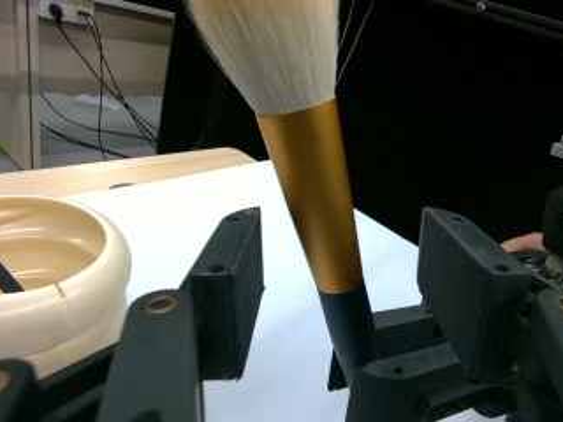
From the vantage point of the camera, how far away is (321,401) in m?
0.27

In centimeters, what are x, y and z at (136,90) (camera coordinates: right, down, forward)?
(-61.6, -51.5, 168.3)

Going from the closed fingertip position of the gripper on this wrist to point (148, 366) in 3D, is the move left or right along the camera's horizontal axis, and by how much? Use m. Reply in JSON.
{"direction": "left", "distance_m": 0.037}

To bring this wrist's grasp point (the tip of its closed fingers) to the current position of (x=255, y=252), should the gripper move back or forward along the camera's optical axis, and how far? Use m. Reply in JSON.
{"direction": "back", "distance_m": 0.022}

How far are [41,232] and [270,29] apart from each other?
8.88 inches

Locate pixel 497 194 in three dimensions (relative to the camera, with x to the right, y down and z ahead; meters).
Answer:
(0.548, -0.043, 0.926)

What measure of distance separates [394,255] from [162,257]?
277mm

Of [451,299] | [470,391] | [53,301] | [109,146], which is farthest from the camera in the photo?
[109,146]

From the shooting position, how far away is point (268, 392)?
27.0 centimetres

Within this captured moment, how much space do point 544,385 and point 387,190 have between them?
3.524ft

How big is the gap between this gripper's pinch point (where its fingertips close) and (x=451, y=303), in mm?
38

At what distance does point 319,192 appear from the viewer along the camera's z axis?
0.08m

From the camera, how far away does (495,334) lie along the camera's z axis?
70 millimetres

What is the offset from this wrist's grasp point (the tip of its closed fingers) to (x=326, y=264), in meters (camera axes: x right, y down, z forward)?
(-0.008, 0.005, -0.021)

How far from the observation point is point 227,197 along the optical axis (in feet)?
1.62

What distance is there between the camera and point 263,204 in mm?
498

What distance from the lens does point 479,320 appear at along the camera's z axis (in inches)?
2.78

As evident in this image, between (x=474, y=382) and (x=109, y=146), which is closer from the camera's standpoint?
(x=474, y=382)

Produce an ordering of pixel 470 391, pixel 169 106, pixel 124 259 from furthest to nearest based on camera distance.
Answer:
pixel 169 106 → pixel 124 259 → pixel 470 391

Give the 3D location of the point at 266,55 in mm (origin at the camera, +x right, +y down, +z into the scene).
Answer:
(-2, -27, 66)

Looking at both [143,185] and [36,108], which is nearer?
[143,185]

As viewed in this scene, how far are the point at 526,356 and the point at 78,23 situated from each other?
166.4 centimetres

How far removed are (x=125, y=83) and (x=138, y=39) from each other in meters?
0.18

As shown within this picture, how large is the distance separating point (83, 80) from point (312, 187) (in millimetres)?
1702

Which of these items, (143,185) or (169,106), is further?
(169,106)

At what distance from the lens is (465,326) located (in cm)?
7.5

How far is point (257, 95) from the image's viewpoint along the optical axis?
0.07m
